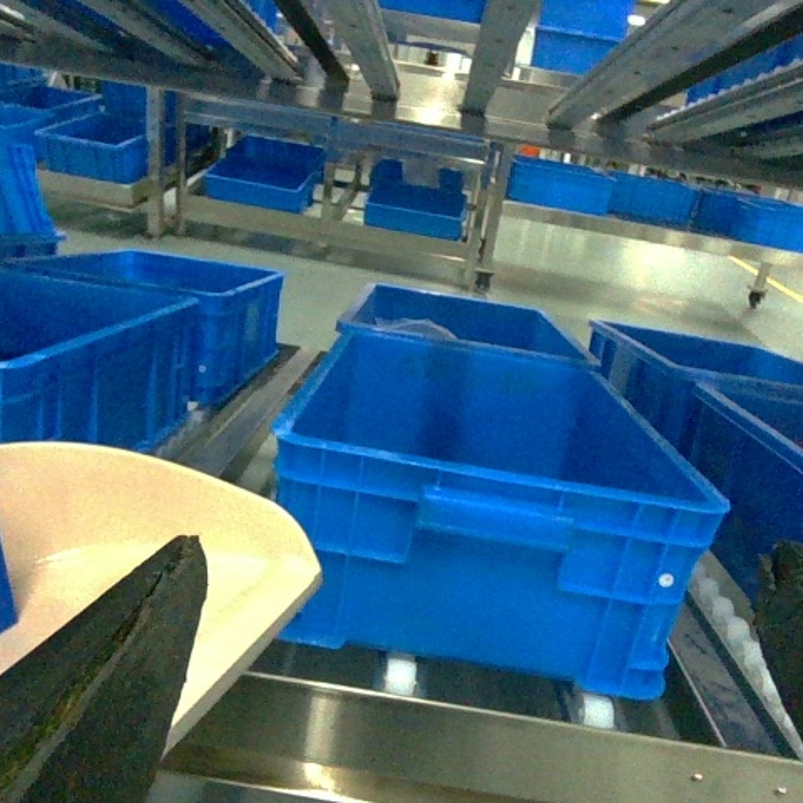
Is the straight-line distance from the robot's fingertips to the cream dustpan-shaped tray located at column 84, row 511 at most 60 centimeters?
yes

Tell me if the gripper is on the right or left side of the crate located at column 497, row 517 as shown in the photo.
left

